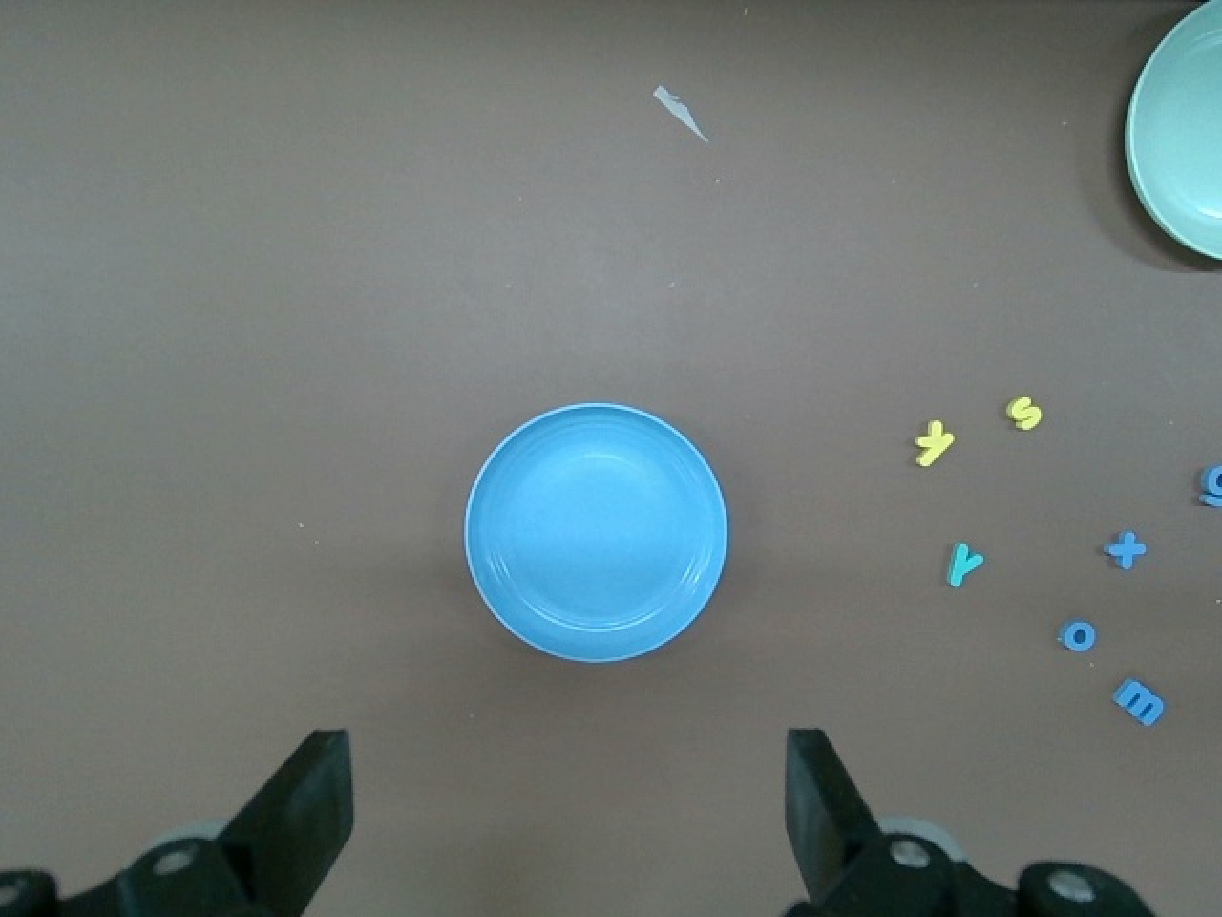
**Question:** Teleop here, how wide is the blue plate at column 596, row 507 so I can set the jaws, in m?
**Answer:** I'd put it at 0.195m.

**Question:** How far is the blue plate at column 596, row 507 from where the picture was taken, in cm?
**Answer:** The camera is 57.2cm from the blue plate at column 596, row 507.

